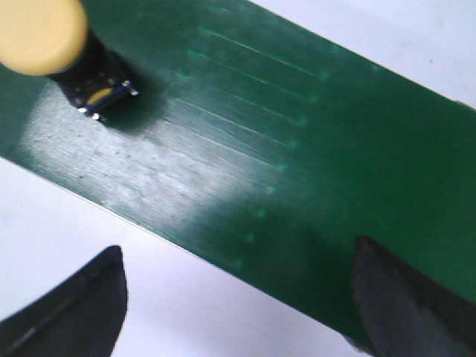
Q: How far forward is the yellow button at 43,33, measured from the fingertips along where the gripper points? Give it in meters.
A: About 0.045 meters
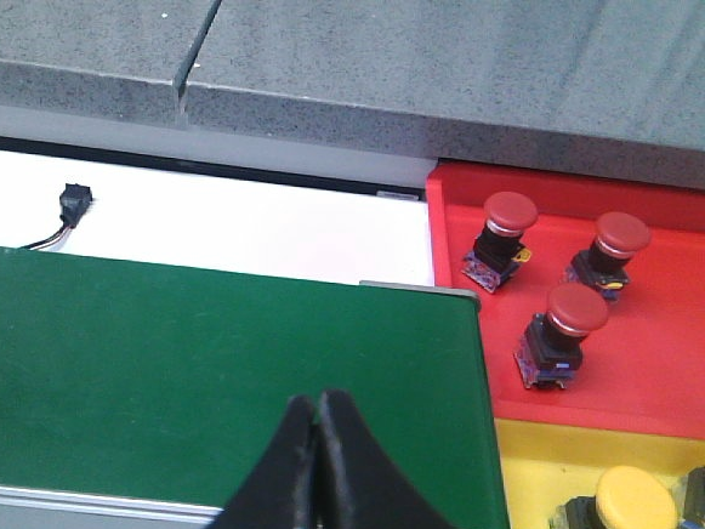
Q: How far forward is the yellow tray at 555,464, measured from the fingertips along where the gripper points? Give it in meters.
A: About 0.221 meters
